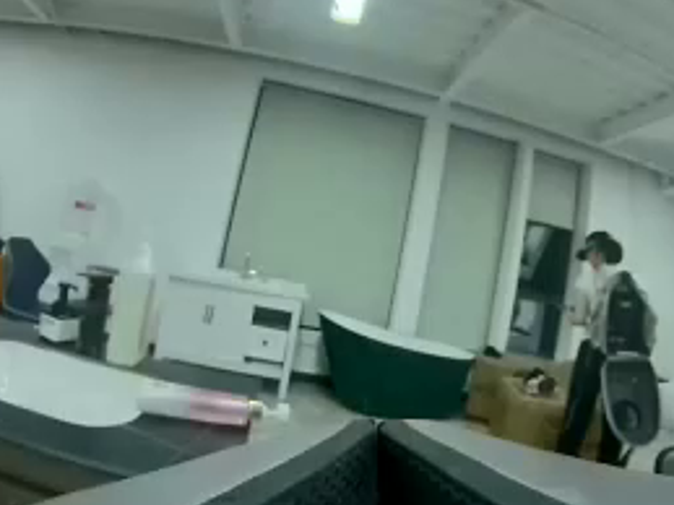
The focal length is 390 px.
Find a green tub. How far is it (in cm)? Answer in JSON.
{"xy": [396, 360], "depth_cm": 275.4}
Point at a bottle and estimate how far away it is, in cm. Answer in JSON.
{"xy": [196, 404], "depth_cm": 59.9}
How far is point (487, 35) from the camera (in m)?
2.69
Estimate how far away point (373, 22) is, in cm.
289.8
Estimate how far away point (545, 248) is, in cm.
403.8
